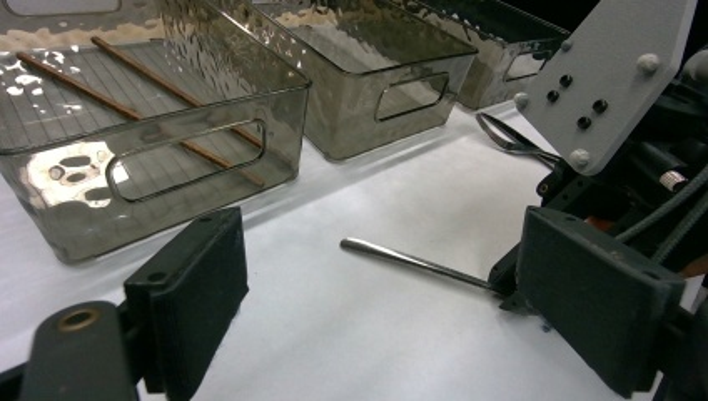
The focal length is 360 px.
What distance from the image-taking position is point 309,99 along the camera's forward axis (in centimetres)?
27.8

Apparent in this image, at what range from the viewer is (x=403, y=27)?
1.242 ft

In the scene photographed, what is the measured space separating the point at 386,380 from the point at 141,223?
0.153 metres

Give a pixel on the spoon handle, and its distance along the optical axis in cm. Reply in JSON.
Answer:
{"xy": [409, 259], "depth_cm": 22.9}

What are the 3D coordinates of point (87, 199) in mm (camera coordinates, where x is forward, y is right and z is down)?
(169, -125, -1)

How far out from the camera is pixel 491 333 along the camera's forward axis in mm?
206

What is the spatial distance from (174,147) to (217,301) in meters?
0.216

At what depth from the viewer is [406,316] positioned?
20.3 cm

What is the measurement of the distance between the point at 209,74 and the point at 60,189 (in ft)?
0.657

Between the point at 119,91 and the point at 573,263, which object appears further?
the point at 119,91

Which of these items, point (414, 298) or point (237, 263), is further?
point (414, 298)

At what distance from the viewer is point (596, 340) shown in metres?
0.074

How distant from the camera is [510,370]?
0.627 feet

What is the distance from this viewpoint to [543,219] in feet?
0.290

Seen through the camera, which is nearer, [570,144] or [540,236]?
[540,236]

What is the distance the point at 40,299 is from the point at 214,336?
0.152 metres

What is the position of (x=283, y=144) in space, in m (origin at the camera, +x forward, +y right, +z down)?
(0.233, -0.046, -0.036)

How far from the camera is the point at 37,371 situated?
0.049 meters
